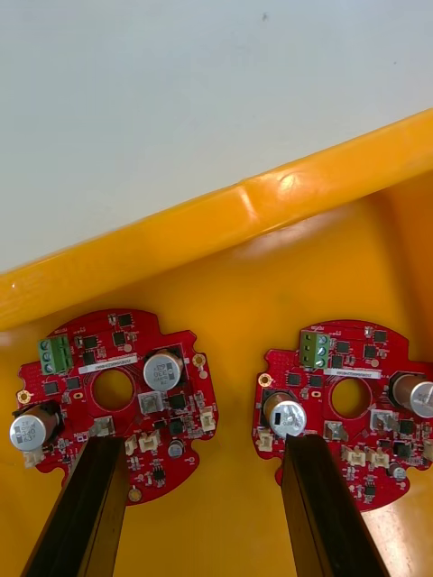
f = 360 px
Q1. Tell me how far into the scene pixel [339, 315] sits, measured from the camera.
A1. 172 mm

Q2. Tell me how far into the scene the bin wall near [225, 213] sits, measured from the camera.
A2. 100 mm

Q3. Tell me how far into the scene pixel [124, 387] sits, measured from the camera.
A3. 168 mm

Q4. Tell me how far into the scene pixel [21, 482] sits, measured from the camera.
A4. 178 mm

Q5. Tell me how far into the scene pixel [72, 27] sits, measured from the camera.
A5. 156 mm

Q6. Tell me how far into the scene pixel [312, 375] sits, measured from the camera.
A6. 168 mm

